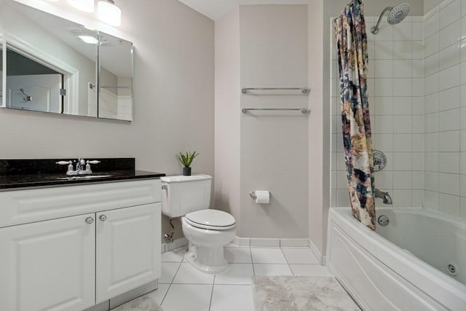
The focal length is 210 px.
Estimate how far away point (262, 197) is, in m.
2.10
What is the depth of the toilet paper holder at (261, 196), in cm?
216.4
